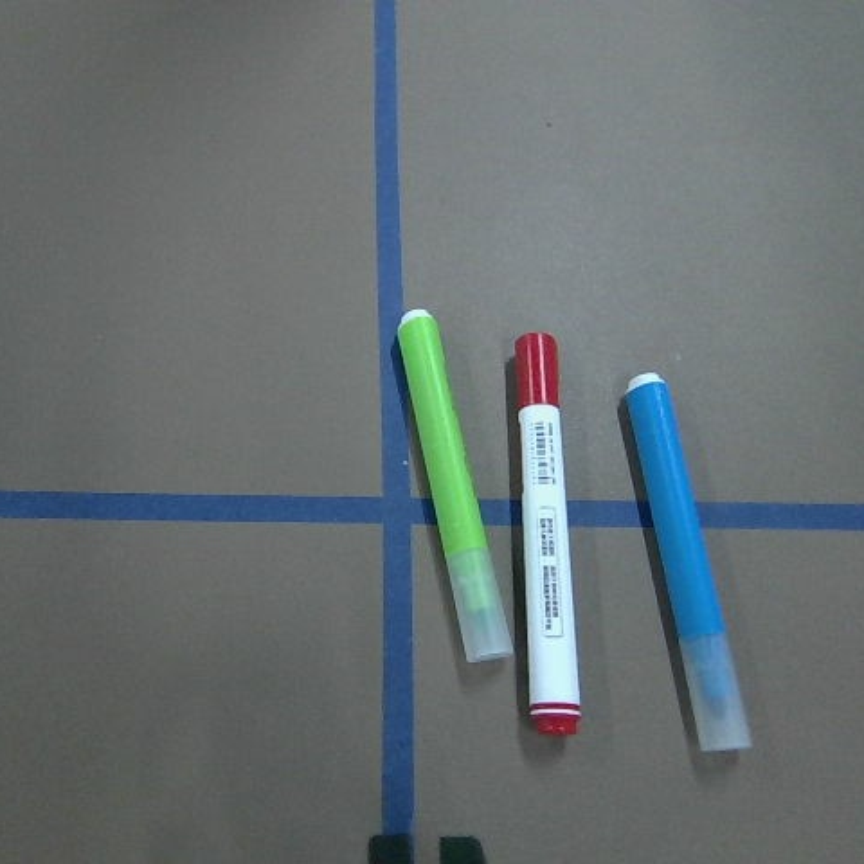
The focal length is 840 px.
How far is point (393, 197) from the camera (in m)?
0.364
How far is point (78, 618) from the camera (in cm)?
28.2
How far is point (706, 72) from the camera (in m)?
0.406
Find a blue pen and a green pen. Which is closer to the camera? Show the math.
Blue pen: at (719, 715), depth ≈ 26.8 cm
Green pen: at (443, 449), depth ≈ 30.3 cm
Compare the depths: 26.8 < 30.3
Answer: blue pen
